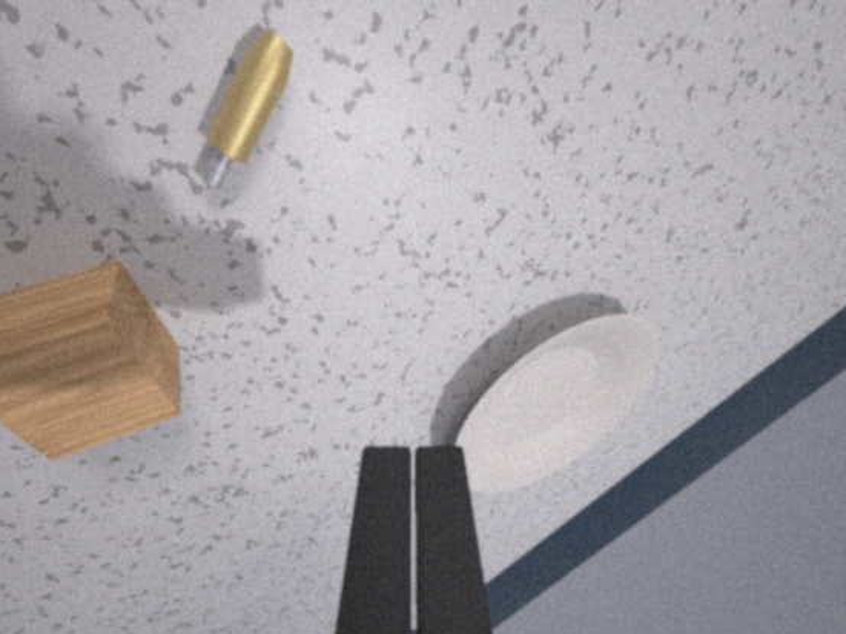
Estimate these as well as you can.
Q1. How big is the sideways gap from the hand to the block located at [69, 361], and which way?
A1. My estimate is 8.9 cm to the left.

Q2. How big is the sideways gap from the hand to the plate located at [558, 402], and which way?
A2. My estimate is 10.5 cm to the right.

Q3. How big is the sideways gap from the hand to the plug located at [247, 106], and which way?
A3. My estimate is 4.4 cm to the left.

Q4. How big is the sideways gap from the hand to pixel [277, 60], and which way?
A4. My estimate is 3.5 cm to the left.

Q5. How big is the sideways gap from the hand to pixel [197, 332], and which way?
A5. My estimate is 8.2 cm to the left.

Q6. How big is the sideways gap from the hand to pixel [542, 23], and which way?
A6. My estimate is 4.4 cm to the right.

